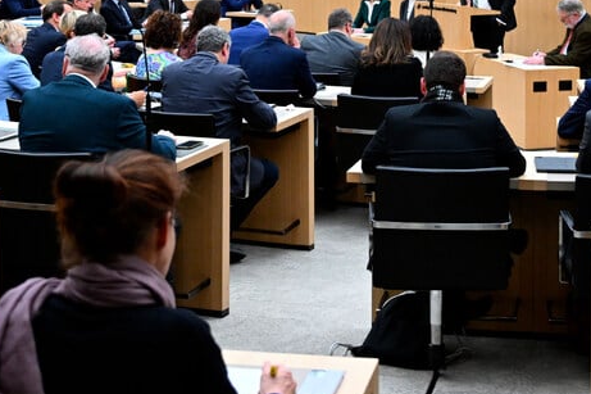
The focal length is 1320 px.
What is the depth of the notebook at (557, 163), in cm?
579.3
